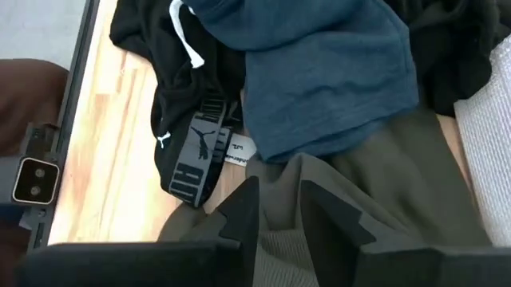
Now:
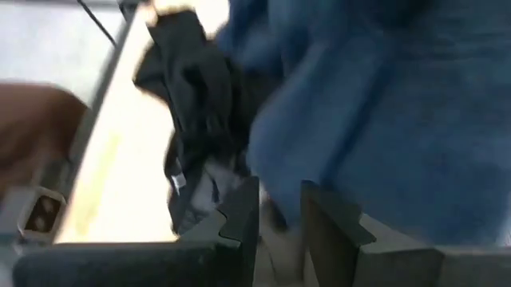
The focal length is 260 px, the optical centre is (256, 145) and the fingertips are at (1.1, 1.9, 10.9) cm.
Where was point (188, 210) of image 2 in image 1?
[176, 168]
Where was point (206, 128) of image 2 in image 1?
[191, 84]
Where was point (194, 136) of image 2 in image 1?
[178, 92]
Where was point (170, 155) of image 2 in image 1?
[154, 112]
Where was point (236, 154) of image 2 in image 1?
[225, 108]
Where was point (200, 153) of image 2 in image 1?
[185, 110]
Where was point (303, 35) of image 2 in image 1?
out of view
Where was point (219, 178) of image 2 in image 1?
[207, 133]
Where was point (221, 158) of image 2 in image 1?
[208, 112]
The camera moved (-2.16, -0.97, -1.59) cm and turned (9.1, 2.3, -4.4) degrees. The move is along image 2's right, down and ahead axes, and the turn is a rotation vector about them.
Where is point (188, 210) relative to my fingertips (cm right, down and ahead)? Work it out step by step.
Same point in image 1: (176, 168)
Lens distortion: small
With the camera's turn undone = (176, 168) rotated by (-9.1, -2.3, 4.4) degrees = (159, 204)
Disparity in x = 159 - 188 = -29 px
Pixels from centre = 159 - 256 = -97 px
Depth = (focal length × move right - pixels from centre × move ahead) / disparity = (260 × (-2.16) - (-97) × (-1.59)) / (-29) = (-561.6 - 154.23) / (-29) = -715.83 / (-29) = 24.7 cm
Right of the camera = (x - centre x) × depth / focal length = (188 - 256) × 24.7 / 260 = -6.5 cm
Down from the camera = (y - centre y) × depth / focal length = (210 - 145) × 24.7 / 260 = 6.2 cm
Offset = (right, down, depth) - fingertips = (-6.5, 6.2, 24.7) - (1.1, 1.9, 10.9) = (-7.6, 4.3, 13.8) cm
Would the fingertips close on that exact spot? no
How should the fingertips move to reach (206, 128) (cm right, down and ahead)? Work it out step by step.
Same point in image 1: (191, 84)
Lens distortion: small
With the camera's turn undone = (191, 84) rotated by (-9.1, -2.3, 4.4) degrees = (185, 121)
Disparity in x = 185 - 206 = -21 px
Pixels from centre = 185 - 256 = -71 px
Depth = (focal length × move right - pixels from centre × move ahead) / disparity = (260 × (-2.16) - (-71) × (-1.59)) / (-21) = (-561.6 - 112.89) / (-21) = -674.49 / (-21) = 32.1 cm
Right of the camera = (x - centre x) × depth / focal length = (206 - 256) × 32.1 / 260 = -6.2 cm
Down from the camera = (y - centre y) × depth / focal length = (128 - 145) × 32.1 / 260 = -2.1 cm
Offset = (right, down, depth) - fingertips = (-6.2, -2.1, 32.1) - (1.1, 1.9, 10.9) = (-7.3, -4.0, 21.2) cm
Would the fingertips close on that exact spot? no
